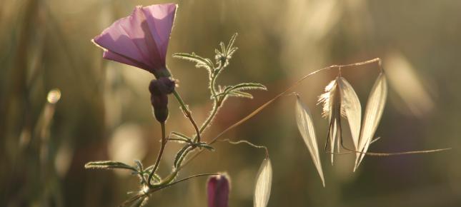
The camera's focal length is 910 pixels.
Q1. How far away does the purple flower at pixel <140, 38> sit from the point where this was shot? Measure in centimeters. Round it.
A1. 27 centimeters

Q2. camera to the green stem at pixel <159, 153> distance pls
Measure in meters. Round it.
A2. 0.26 meters

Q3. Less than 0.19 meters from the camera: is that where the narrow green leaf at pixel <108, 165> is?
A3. no

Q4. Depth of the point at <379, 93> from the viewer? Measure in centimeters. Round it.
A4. 27 centimeters

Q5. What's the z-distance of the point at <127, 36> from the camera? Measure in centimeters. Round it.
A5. 27 centimeters

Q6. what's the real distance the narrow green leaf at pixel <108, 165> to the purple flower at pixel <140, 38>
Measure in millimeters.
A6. 40 millimeters

